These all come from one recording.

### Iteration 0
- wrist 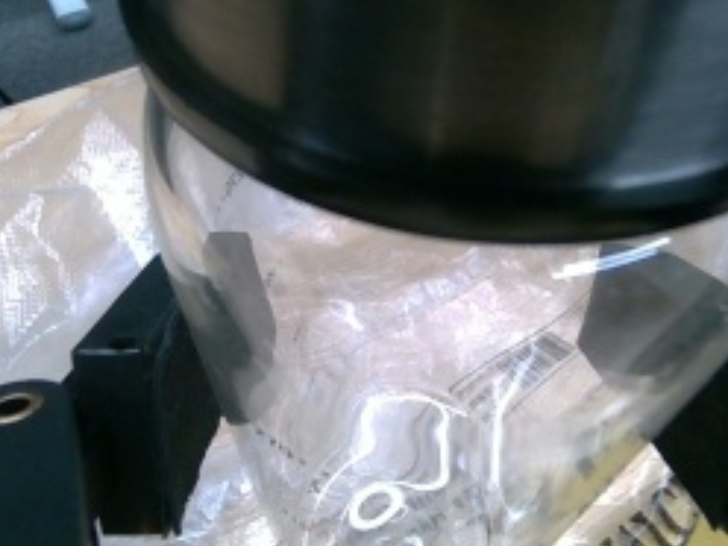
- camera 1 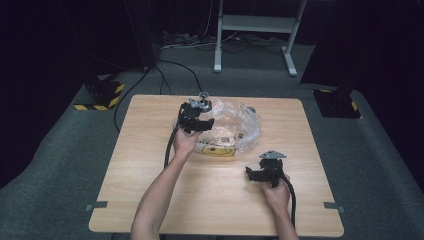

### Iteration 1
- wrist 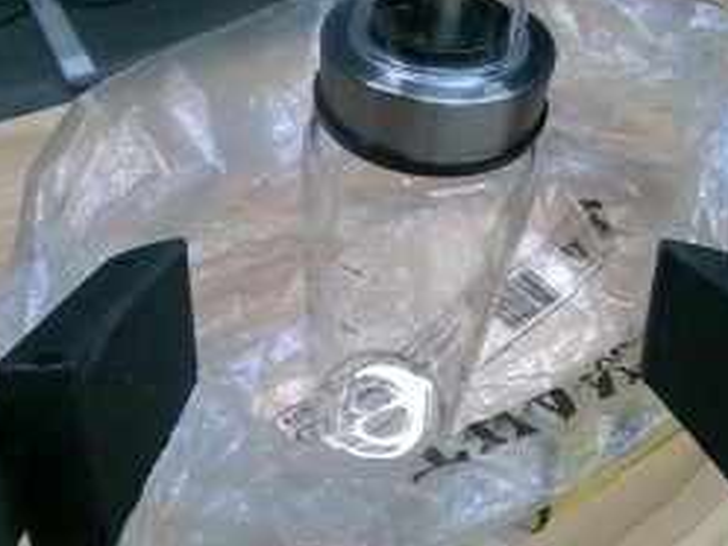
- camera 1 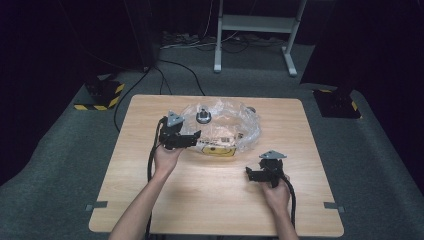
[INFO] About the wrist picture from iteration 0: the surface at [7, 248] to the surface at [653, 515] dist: 0.21 metres
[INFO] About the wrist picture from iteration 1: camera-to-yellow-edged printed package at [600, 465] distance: 0.17 metres
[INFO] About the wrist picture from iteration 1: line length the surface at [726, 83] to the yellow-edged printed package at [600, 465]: 0.19 metres
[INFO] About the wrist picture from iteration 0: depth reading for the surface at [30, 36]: 1.25 metres
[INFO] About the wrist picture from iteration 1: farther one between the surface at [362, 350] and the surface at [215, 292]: the surface at [215, 292]
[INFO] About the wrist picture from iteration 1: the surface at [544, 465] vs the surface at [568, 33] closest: the surface at [544, 465]
